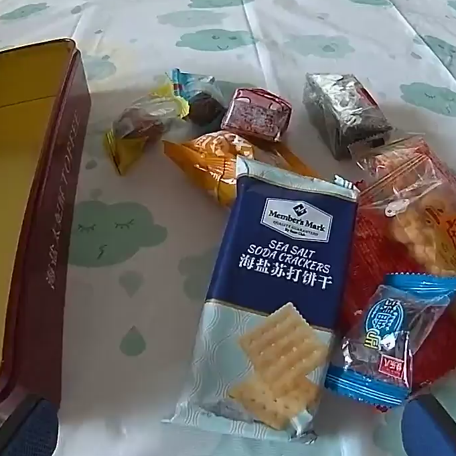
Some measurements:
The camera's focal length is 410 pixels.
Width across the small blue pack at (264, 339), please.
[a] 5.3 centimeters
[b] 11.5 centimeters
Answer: a
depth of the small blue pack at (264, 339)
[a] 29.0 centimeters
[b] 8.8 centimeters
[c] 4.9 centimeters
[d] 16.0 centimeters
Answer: d
